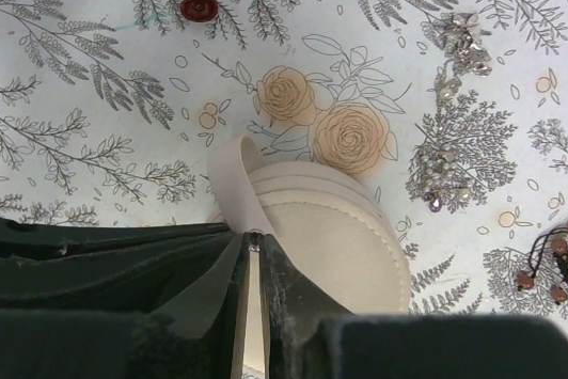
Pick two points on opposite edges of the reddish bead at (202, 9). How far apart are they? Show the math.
Physical span ≈ 1.8 cm
Endpoints: (180, 9), (218, 9)
Span in the image = 218 - 180 = 38 px
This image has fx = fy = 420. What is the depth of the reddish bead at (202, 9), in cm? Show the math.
Depth = focal length * physical span / span in the image = 420 * 1.8 / 38 = 19.9 cm
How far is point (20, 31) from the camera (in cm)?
21.0
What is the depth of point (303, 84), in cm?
21.3
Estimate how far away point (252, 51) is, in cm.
20.9
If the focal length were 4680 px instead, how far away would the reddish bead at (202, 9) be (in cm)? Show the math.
Depth = focal length * physical span / span in the image = 4680 * 1.8 / 38 = 221.7 cm
